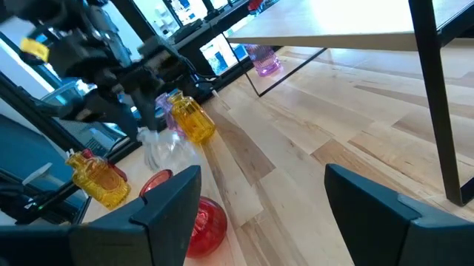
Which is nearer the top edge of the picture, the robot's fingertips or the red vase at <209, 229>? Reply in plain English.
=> The robot's fingertips are nearer the top of the picture than the red vase at <209, 229>.
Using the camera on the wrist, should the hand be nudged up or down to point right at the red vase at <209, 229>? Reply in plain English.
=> The answer is down.
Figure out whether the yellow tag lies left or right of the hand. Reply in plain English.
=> Left!
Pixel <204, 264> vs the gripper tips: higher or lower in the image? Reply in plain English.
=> In the image, pixel <204, 264> appears lower than the gripper tips.
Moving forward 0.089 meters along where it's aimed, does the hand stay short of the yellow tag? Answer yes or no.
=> yes
